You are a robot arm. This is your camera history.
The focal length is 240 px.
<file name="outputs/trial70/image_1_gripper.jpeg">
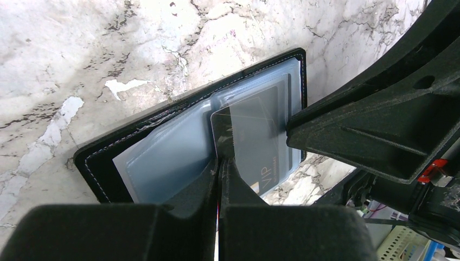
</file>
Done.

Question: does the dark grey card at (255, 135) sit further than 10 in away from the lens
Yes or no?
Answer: No

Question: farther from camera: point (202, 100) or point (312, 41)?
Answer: Point (312, 41)

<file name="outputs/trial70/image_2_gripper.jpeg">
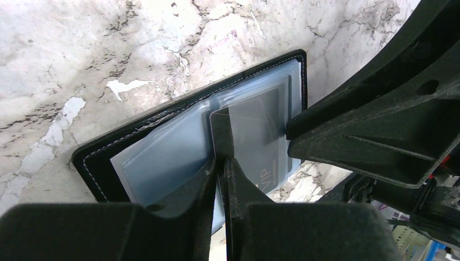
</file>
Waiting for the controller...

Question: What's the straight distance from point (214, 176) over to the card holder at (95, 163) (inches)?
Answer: 2.4 in

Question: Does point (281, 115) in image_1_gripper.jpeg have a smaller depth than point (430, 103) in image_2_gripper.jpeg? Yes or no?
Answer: No

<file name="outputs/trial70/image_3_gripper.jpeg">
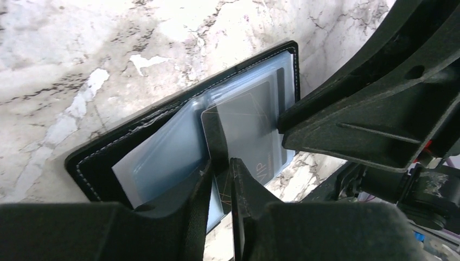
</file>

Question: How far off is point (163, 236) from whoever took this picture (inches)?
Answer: 1.9 in

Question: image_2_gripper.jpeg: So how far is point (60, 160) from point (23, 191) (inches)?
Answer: 0.7 in

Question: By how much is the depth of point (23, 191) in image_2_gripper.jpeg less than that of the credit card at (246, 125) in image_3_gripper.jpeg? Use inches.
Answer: 2.6 in

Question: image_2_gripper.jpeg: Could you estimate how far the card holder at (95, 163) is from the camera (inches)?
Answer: 4.1 in

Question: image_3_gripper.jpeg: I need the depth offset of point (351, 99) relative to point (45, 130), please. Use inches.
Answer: 2.0 in

